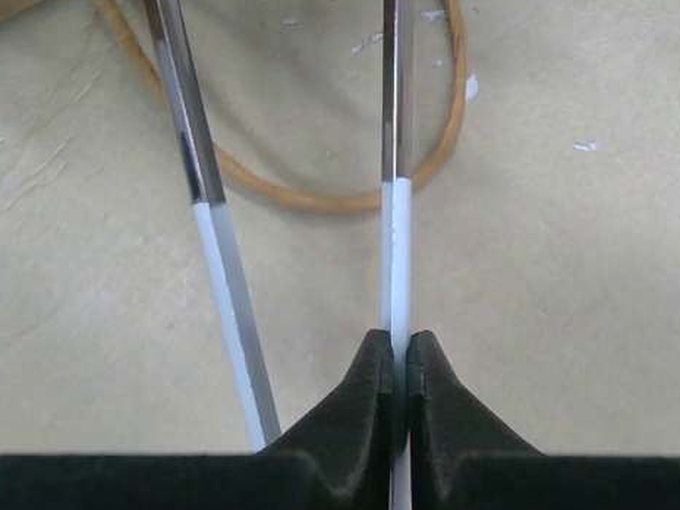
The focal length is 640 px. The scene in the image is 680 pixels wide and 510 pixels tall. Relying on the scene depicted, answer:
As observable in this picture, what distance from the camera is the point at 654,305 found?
175mm

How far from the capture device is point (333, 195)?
7.28 inches

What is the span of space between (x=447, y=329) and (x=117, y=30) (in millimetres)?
127

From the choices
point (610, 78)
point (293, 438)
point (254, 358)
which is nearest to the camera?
point (293, 438)

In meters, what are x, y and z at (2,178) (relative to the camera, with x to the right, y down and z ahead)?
(-0.099, -0.022, 0.198)

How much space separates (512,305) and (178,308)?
0.326 ft

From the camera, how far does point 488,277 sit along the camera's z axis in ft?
0.595

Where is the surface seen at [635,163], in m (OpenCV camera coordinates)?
(0.084, -0.026, 0.172)

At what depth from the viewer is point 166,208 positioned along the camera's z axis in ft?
0.631

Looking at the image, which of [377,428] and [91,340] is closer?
[377,428]

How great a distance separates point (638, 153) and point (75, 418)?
18.7 centimetres

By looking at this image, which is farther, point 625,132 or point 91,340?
point 91,340

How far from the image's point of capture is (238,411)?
196 millimetres

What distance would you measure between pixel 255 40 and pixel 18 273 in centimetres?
10.0

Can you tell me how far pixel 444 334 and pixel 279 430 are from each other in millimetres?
59

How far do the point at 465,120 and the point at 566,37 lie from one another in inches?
1.41

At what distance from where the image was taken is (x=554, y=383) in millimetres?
182

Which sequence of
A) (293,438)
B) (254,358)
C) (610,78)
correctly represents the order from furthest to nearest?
(254,358) → (610,78) → (293,438)

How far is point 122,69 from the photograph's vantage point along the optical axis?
189 millimetres

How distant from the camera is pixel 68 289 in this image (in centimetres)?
19.9

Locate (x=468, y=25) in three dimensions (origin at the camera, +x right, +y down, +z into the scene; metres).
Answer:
(0.036, -0.064, 0.175)

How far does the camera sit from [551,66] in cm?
17.3

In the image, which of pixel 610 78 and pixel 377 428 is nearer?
pixel 377 428
